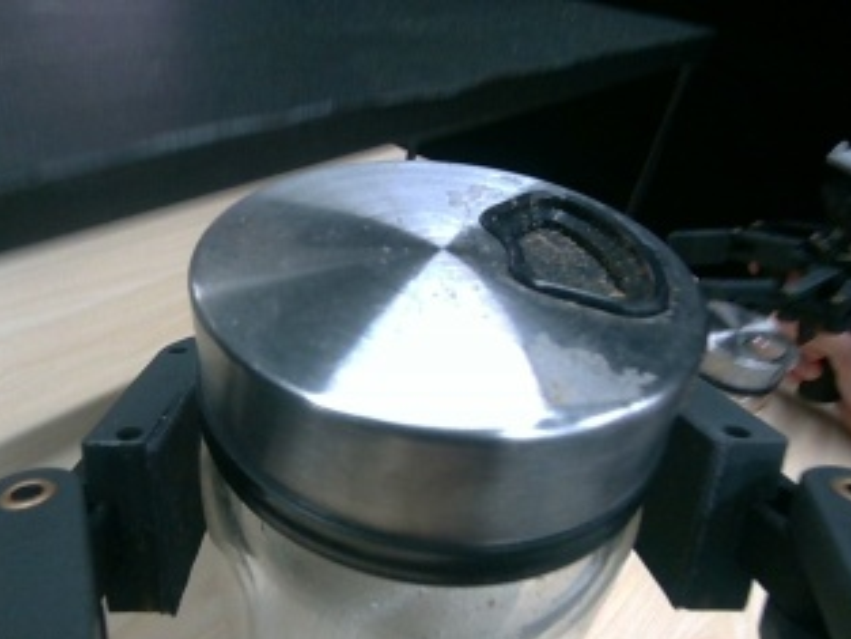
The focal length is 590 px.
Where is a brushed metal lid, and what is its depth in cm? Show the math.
Pixel: (452, 319)
Opposite edges: (202, 372), (694, 372)
Size in the image = 694 - 202 = 492 px
Actual size ≈ 5.6 cm
Distance from the camera = focal length · actual size / size in the image = 590 · 5.6 / 492 = 6.7 cm
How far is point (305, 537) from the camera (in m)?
0.069
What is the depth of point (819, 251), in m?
0.371
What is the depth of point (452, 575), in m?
0.067
